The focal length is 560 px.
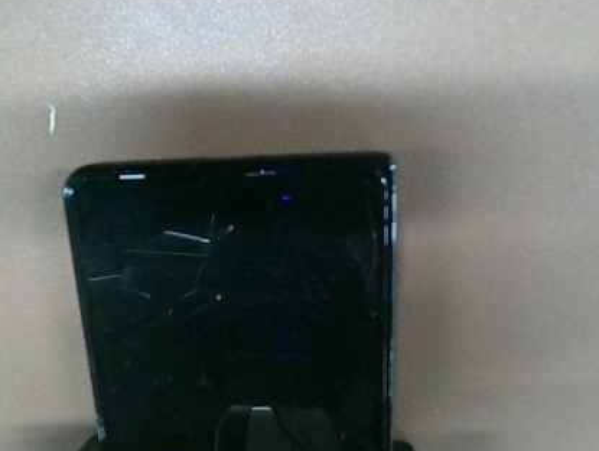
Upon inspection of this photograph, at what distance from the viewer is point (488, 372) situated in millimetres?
136

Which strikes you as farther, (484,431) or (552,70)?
(484,431)

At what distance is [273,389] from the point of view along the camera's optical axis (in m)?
0.121

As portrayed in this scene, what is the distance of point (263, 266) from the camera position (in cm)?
11.5

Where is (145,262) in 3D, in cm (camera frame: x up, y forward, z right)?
(-0.8, 11.6, -3.2)

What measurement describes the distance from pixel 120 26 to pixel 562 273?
0.112 m

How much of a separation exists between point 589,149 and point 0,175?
0.427 feet

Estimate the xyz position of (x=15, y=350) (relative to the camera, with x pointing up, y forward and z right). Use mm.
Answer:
(-31, 133, -69)

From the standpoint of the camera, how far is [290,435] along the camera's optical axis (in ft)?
0.405

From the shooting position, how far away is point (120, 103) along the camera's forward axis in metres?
0.120

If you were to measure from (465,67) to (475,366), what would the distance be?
70 mm

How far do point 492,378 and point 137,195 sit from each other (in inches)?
3.73

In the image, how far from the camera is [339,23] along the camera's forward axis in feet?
0.384

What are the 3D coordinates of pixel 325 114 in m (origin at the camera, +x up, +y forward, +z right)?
(0.024, 0.122, 0.006)

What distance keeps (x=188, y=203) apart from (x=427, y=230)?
54 millimetres

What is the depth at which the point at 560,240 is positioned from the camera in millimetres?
129

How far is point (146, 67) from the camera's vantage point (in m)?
0.119

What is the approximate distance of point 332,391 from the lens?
12.1cm

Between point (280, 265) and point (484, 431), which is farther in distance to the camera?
point (484, 431)

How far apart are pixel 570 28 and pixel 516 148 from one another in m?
0.026
